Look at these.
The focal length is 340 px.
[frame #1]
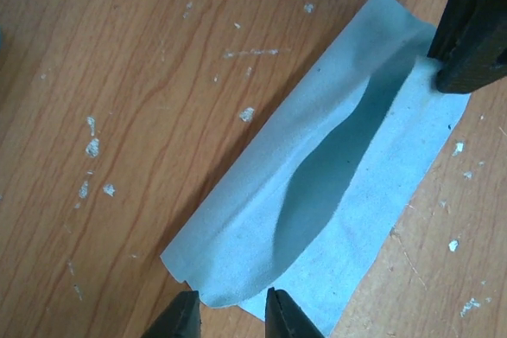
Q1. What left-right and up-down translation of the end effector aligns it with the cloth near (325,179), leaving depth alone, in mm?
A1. 34 mm right, 23 mm up

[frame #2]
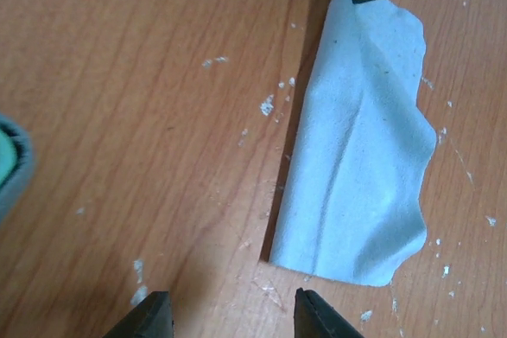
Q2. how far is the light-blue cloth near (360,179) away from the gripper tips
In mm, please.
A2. 82 mm

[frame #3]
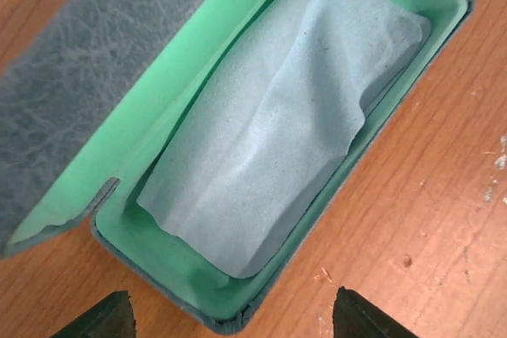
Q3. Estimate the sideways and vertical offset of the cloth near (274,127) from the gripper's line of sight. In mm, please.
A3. 16 mm right, 37 mm up

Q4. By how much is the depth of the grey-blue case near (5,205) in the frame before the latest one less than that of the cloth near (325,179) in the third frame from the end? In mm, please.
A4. 42 mm

